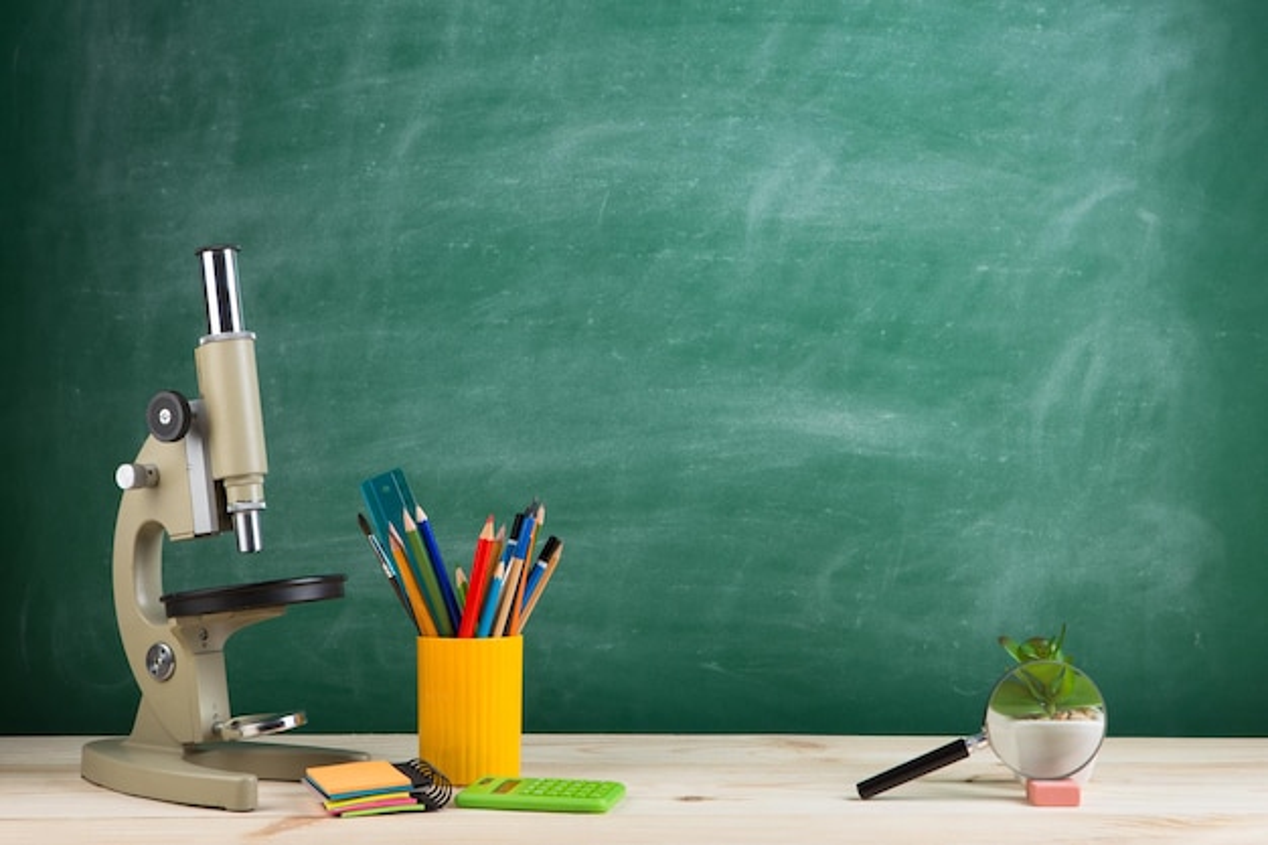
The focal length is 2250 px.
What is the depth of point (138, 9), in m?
1.779
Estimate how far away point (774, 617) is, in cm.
176.7
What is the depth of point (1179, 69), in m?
1.771
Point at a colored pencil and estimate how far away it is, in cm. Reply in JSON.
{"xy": [525, 562], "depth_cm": 153.5}
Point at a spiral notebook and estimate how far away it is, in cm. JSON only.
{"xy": [379, 787], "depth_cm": 142.0}
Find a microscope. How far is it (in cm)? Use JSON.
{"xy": [199, 623], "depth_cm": 150.6}
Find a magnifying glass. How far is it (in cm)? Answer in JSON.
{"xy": [1023, 728], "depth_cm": 149.2}
